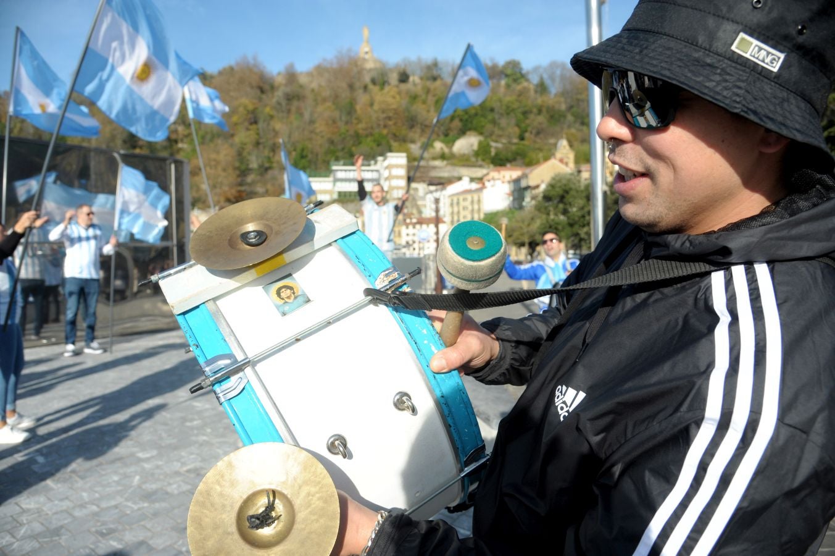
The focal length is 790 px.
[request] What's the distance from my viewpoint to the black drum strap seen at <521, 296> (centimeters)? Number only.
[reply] 109.2
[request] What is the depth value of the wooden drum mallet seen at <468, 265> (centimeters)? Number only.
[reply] 106.9
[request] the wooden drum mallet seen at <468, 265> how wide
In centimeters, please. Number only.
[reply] 9.1
